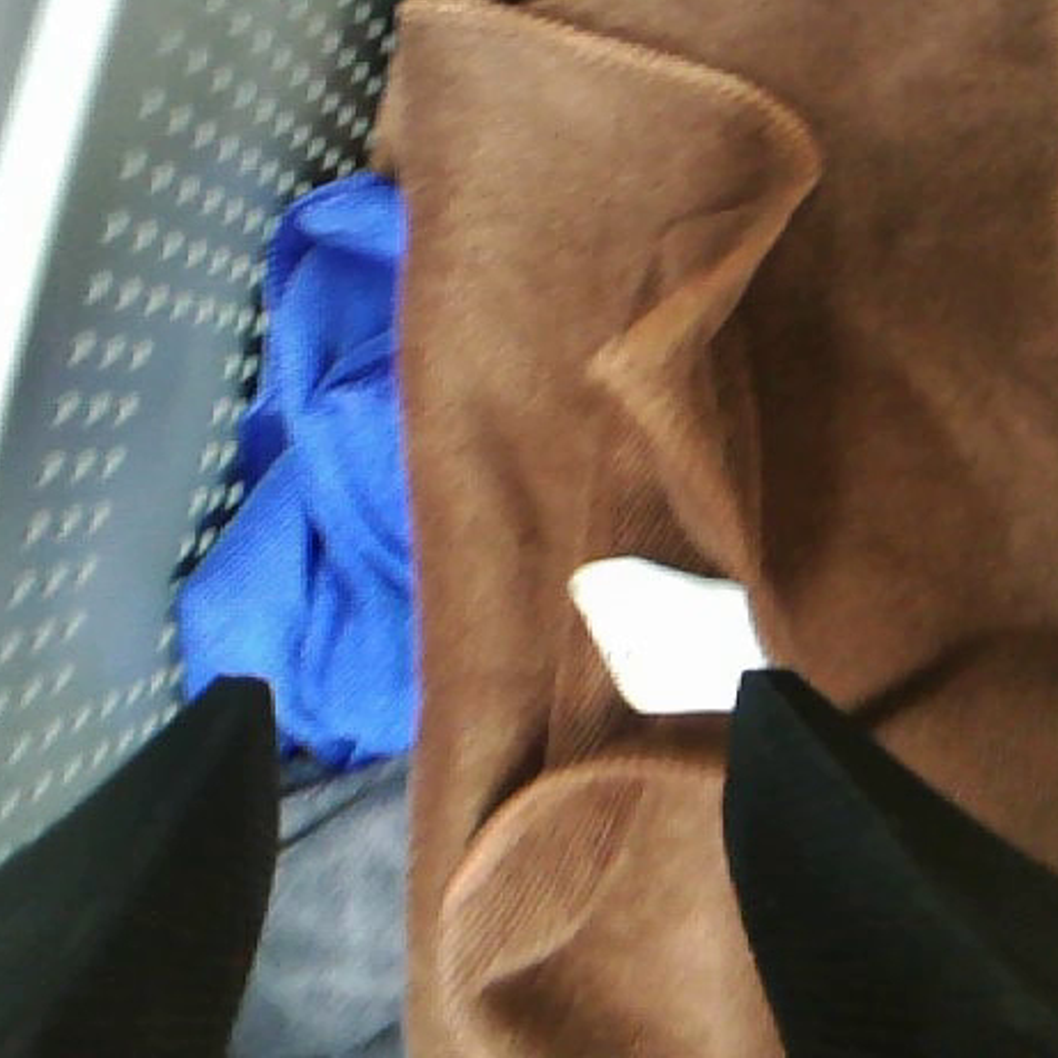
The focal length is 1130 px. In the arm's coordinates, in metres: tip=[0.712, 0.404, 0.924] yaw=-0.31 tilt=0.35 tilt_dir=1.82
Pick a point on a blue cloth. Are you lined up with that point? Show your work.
Blue cloth: pixel (317, 529)
Where the gripper would land: (571, 615)
Gap right in the image: about -0.062 m
Gap up in the image: about 0.006 m
Image right, in the arm's axes = (cos(yaw), sin(yaw)) = (cos(-0.31), sin(-0.31)) = (0.952, -0.305)
Image up, in the arm's axes = (-sin(yaw), cos(yaw)) = (0.305, 0.952)
Move = gap right * image right + gap up * image up = -0.062 * (0.952, -0.305) + 0.006 * (0.305, 0.952) = (-0.057, 0.025) m
Target = tip + move = (0.712, 0.404) + (-0.057, 0.025) = (0.655, 0.429) m
Distance to move = sqrt((-0.057)^2 + 0.025^2) = 0.062 m
Lined up (within 0.02 m)? 0.062 >= 0.02, so no
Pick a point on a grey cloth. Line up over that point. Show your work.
Grey cloth: pixel (343, 923)
Where the gripper would land: (571, 615)
Gap right in the image: about -0.051 m
Gap up in the image: about -0.074 m
Image right, in the arm's axes = (cos(yaw), sin(yaw)) = (cos(-0.31), sin(-0.31)) = (0.952, -0.305)
Image up, in the arm's axes = (-sin(yaw), cos(yaw)) = (0.305, 0.952)
Move = gap right * image right + gap up * image up = -0.051 * (0.952, -0.305) + (-0.074) * (0.305, 0.952) = (-0.071, -0.055) m
Target = tip + move = (0.712, 0.404) + (-0.071, -0.055) = (0.641, 0.349) m
Distance to move = sqrt((-0.071)^2 + (-0.055)^2) = 0.090 m
Lined up already (within 0.02 m)? 0.090 >= 0.02, so no
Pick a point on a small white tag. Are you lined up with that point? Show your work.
Small white tag: pixel (666, 632)
Where the gripper would land: (571, 615)
Gap right in the image: about 0.016 m
Gap up in the image: about -0.001 m
Image right, in the arm's axes = (cos(yaw), sin(yaw)) = (cos(-0.31), sin(-0.31)) = (0.952, -0.305)
Image up, in the arm's axes = (-sin(yaw), cos(yaw)) = (0.305, 0.952)
Move = gap right * image right + gap up * image up = 0.016 * (0.952, -0.305) + (-0.001) * (0.305, 0.952) = (0.015, -0.006) m
Target = tip + move = (0.712, 0.404) + (0.015, -0.006) = (0.727, 0.398) m
Distance to move = sqrt(0.015^2 + (-0.006)^2) = 0.016 m
Lined up (within 0.02 m)? 0.016 < 0.02, so yes
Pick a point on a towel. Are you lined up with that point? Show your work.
Towel: pixel (687, 347)
Where the gripper would land: (571, 615)
Gap right in the image: about 0.018 m
Gap up in the image: about 0.045 m
Image right, in the arm's axes = (cos(yaw), sin(yaw)) = (cos(-0.31), sin(-0.31)) = (0.952, -0.305)
Image up, in the arm's axes = (-sin(yaw), cos(yaw)) = (0.305, 0.952)
Move = gap right * image right + gap up * image up = 0.018 * (0.952, -0.305) + 0.045 * (0.305, 0.952) = (0.031, 0.037) m
Target = tip + move = (0.712, 0.404) + (0.031, 0.037) = (0.743, 0.441) m
Distance to move = sqrt(0.031^2 + 0.037^2) = 0.048 m
Lined up (within 0.02 m)? 0.048 >= 0.02, so no
